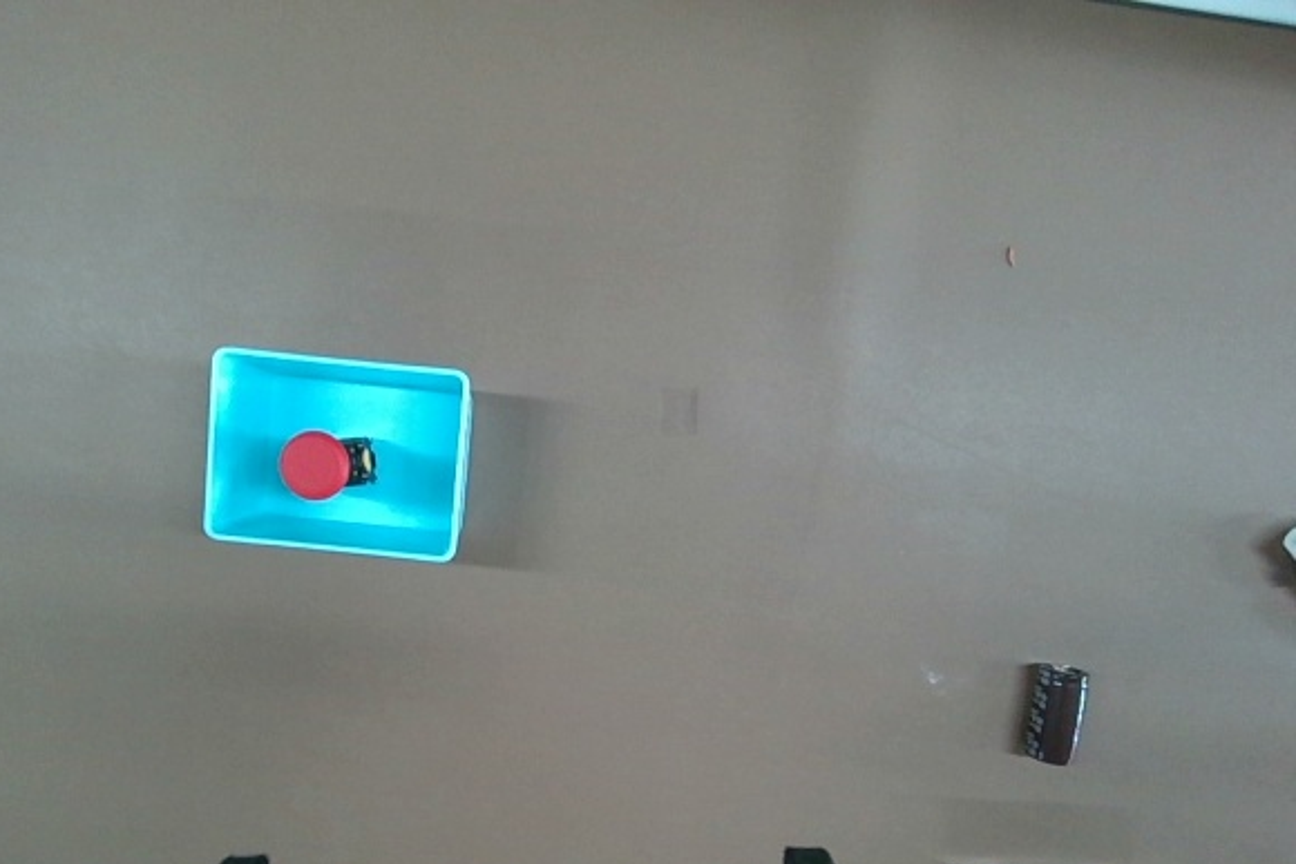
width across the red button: 3.8 centimeters
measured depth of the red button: 48.4 centimeters
